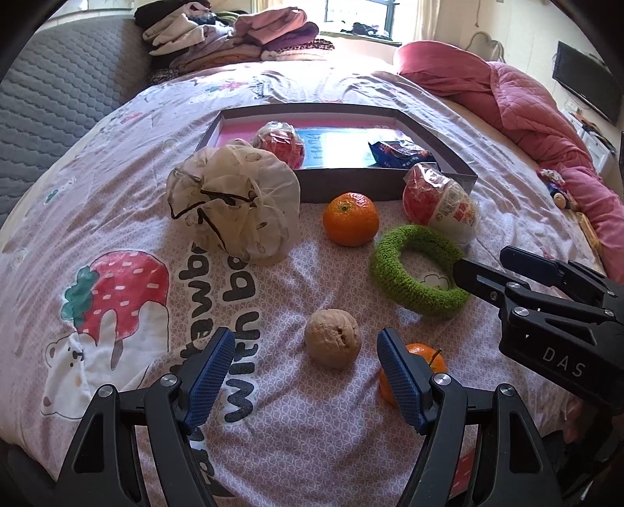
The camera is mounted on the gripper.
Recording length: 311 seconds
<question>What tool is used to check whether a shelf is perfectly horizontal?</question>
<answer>A spirit level</answer>
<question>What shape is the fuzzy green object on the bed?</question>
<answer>It is a ring with an open hole in the middle.</answer>
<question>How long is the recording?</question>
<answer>311 seconds</answer>
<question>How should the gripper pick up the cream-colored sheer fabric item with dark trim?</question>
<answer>Pinch a gathered fold gently and lift slowly so the thin fabric doesn't snag or tear.</answer>
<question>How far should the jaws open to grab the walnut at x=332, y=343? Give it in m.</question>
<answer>0.030</answer>
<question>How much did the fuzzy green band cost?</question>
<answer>The photo doesn't show a price, so I can't tell what it cost.</answer>
